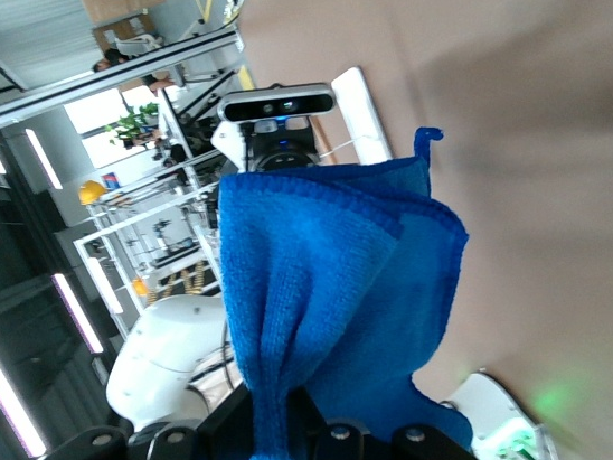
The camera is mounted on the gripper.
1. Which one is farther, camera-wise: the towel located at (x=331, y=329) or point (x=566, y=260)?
point (x=566, y=260)
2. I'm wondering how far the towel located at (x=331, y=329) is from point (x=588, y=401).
approx. 58.5 cm
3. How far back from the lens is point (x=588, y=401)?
approx. 56.1 cm
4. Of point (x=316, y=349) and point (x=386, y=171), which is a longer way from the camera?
point (x=386, y=171)
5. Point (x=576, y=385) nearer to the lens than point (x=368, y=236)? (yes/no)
no
